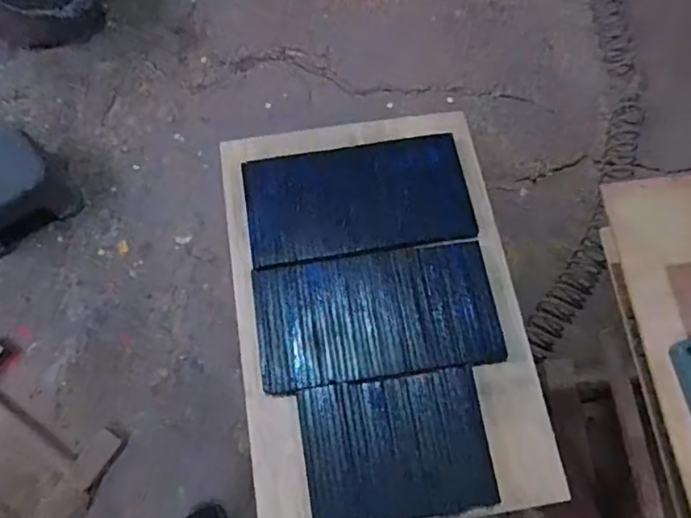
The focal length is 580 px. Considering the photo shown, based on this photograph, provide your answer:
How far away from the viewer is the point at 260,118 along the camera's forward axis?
5.207 feet

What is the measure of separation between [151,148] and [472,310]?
3.571ft

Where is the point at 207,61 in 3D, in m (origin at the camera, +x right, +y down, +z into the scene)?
(-0.399, -0.572, 1.674)

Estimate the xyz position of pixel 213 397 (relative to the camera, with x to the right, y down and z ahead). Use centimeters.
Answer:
(-30.8, 32.4, 134.6)

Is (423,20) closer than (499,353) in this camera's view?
No

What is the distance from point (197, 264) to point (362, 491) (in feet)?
2.87

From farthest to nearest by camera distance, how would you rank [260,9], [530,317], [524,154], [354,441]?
1. [260,9]
2. [524,154]
3. [530,317]
4. [354,441]

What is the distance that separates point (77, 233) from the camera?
147.7 centimetres

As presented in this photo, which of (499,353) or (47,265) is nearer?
(499,353)

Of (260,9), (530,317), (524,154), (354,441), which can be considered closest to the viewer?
(354,441)

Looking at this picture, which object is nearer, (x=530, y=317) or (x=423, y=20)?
(x=530, y=317)

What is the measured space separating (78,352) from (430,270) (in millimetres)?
944

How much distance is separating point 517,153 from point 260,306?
39.26 inches

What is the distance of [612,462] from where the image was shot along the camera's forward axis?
1168 millimetres

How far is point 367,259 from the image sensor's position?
0.87 meters

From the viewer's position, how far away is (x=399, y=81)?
1692 mm

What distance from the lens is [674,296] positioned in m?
0.48

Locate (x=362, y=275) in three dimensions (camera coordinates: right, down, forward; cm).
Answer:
(2.5, 2.4, 86.2)

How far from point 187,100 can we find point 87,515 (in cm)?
107.8

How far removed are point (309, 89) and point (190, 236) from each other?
51.4cm

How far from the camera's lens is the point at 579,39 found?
5.449 feet

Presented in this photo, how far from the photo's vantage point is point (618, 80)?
1611 millimetres

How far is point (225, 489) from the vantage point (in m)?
1.28
